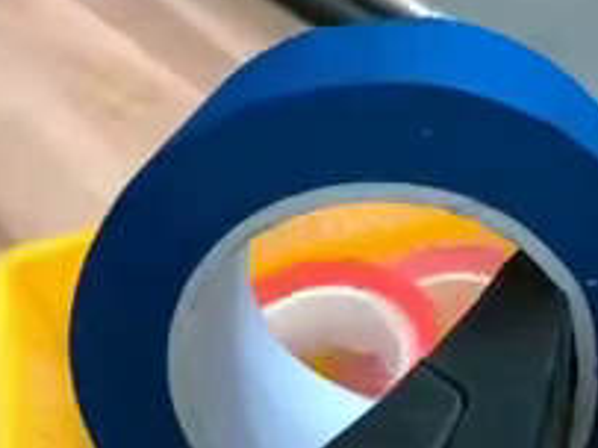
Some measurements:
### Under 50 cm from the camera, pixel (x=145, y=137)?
yes

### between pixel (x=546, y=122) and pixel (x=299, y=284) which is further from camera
That would be pixel (x=299, y=284).

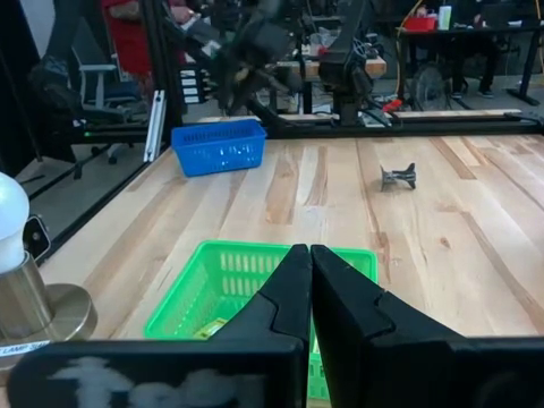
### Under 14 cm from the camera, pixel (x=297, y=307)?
yes

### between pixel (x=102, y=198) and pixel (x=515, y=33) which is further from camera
That would be pixel (x=515, y=33).

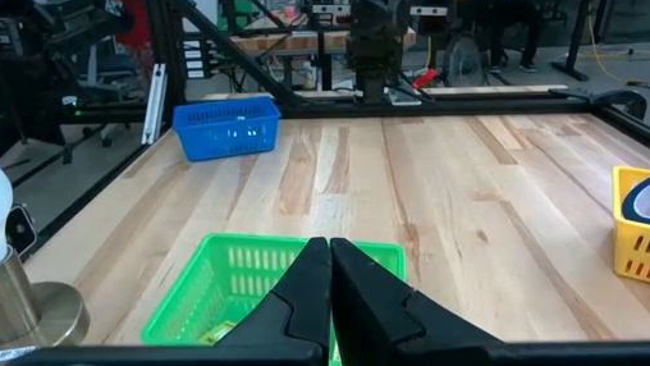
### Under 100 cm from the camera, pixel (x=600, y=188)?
yes

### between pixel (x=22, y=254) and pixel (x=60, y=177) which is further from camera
That would be pixel (x=60, y=177).

